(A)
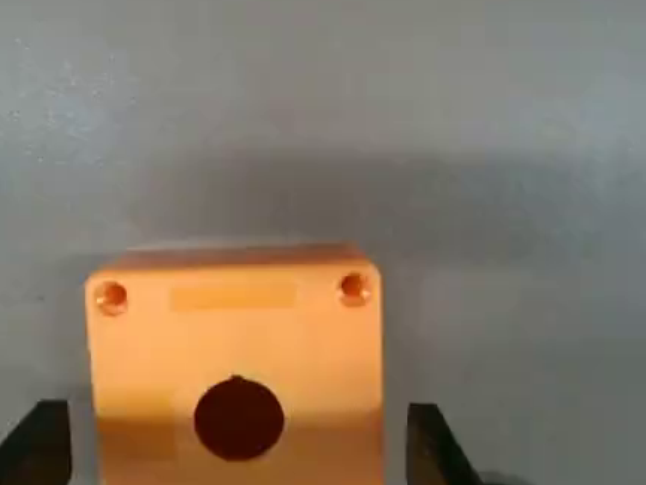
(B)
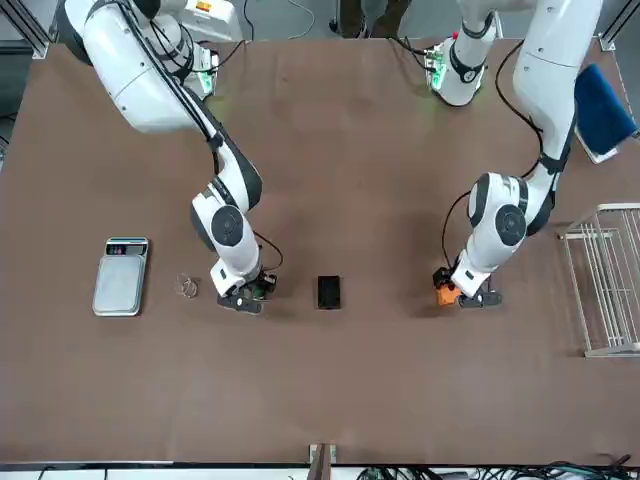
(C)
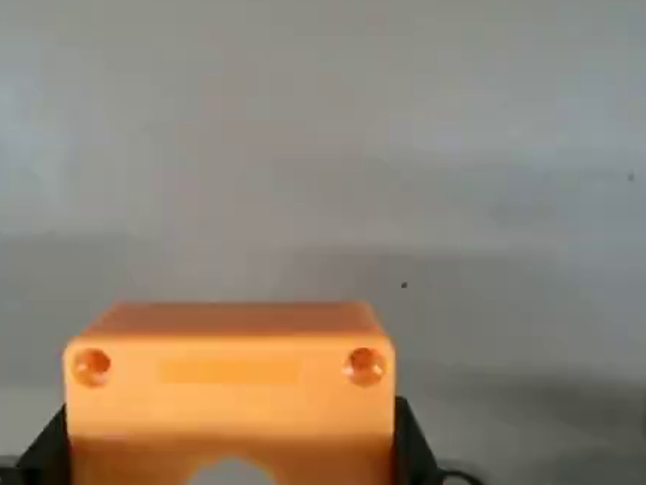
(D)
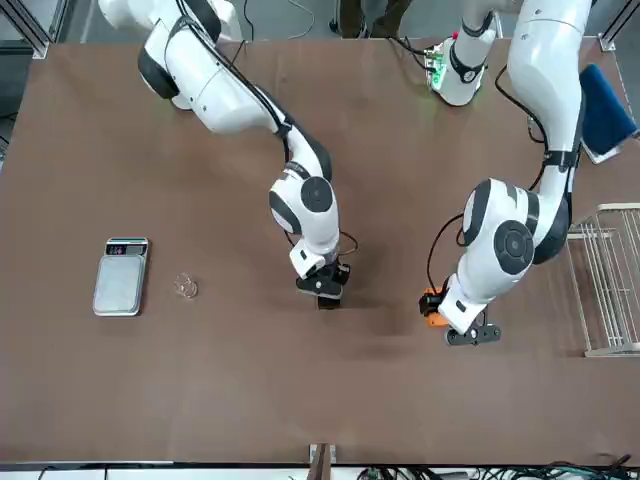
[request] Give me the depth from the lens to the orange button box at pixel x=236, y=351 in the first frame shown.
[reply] I'd estimate 14 centimeters.
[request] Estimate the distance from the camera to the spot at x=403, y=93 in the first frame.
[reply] Depth: 17 centimeters.
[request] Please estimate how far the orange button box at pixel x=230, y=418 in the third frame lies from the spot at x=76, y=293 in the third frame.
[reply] Straight line: 21 centimeters.
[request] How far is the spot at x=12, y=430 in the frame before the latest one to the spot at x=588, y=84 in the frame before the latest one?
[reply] Looks like 37 centimeters.
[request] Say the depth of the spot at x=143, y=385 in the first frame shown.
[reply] Close to 14 centimeters.
